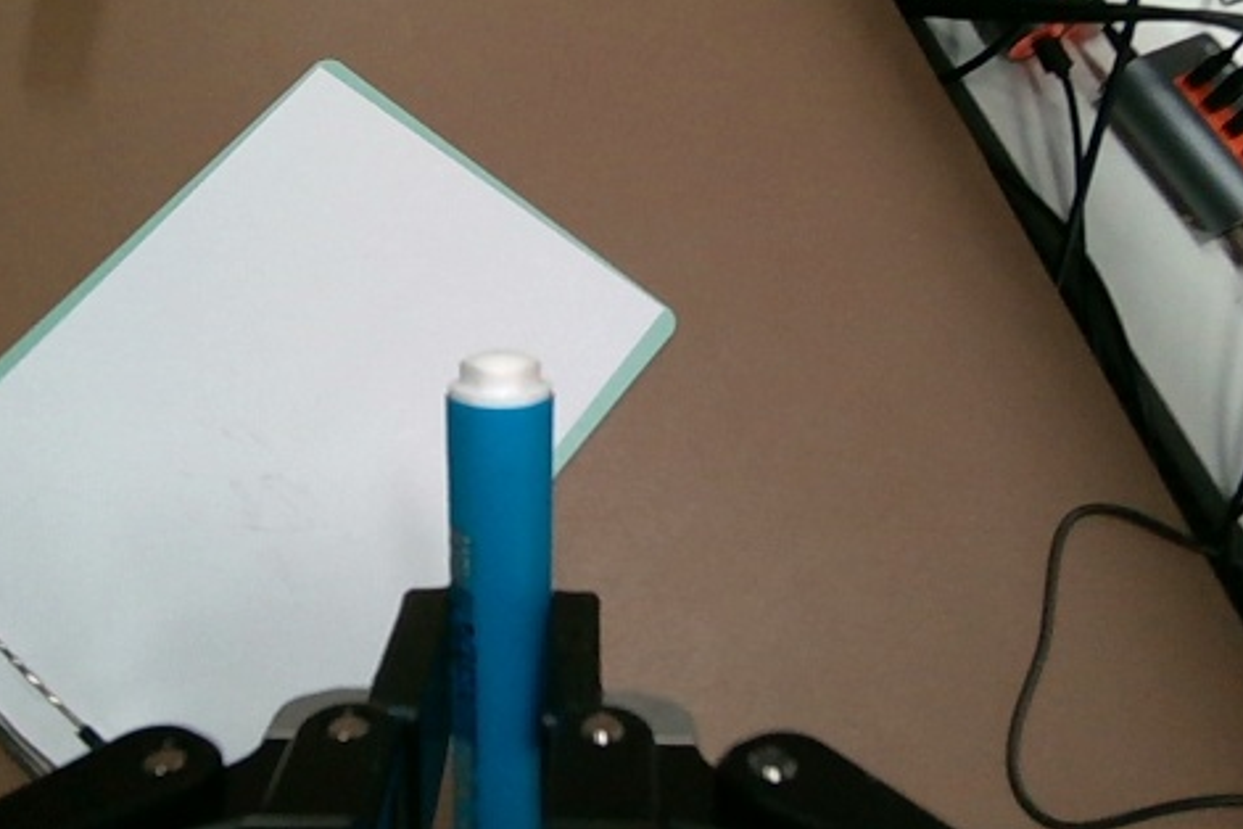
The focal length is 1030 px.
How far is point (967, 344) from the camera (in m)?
0.466
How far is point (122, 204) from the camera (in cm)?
47.9
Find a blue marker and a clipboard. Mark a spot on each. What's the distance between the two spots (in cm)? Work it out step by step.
Blue marker: pixel (500, 413), depth ≈ 14.7 cm
Clipboard: pixel (172, 518), depth ≈ 42.3 cm
Offset in the image plane ≈ 17.5 cm
Depth offset = 42.3 − 14.7 = 27.6 cm
Distance = √(offset in the image plane² + depth offset²) = √(17.5² + 27.6²) = 32.7 cm
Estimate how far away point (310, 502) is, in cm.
42.8
